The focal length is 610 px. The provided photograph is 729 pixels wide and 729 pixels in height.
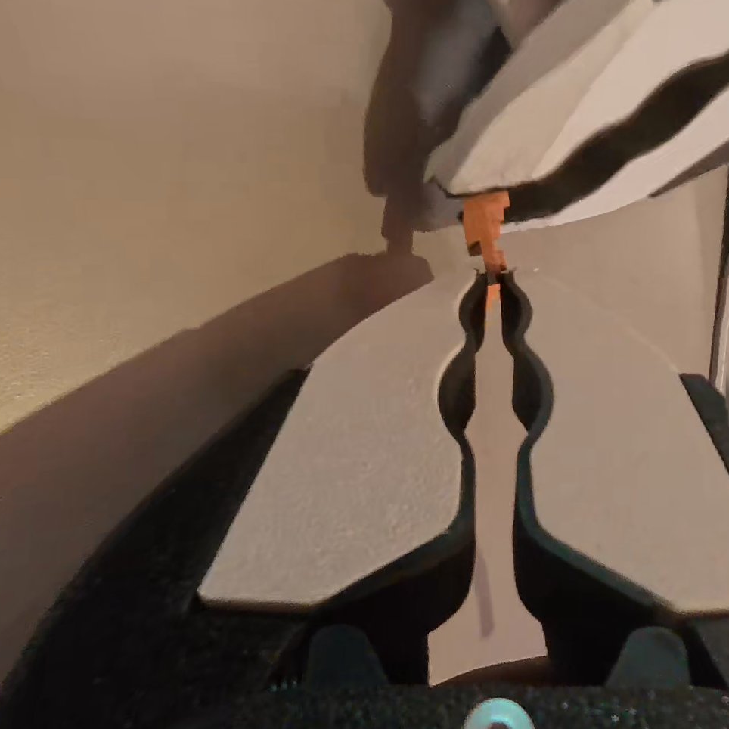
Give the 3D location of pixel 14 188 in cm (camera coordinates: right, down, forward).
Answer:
(-5.9, -3.2, 12.2)

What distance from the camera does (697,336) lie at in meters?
0.240

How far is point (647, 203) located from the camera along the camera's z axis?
221 mm

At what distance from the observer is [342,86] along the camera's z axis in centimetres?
15.3

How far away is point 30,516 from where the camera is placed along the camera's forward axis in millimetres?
125

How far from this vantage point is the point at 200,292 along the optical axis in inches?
5.41

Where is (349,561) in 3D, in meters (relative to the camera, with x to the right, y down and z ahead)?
(0.000, 0.021, 0.071)

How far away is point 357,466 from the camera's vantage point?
8.2cm

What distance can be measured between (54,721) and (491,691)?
38mm

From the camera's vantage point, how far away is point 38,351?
124 millimetres

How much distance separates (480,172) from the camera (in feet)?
0.414

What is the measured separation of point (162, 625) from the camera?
0.228 ft

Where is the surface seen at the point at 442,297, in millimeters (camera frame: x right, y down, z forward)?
(16, -13, 113)

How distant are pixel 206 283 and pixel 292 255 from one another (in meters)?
0.021
